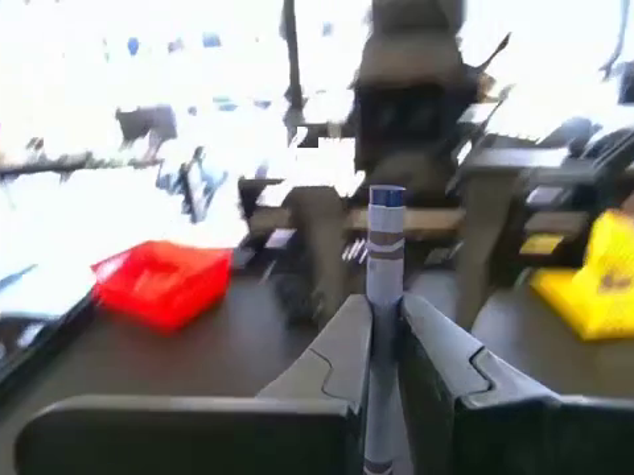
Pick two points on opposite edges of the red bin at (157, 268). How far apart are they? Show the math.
Actual span: about 15.1 cm
Opposite edges: (97, 277), (224, 293)
Span in the image = sqrt((224 - 97)^2 + (293 - 277)^2) = 128 px
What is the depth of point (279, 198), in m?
0.23
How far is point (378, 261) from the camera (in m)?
0.10
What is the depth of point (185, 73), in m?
2.99
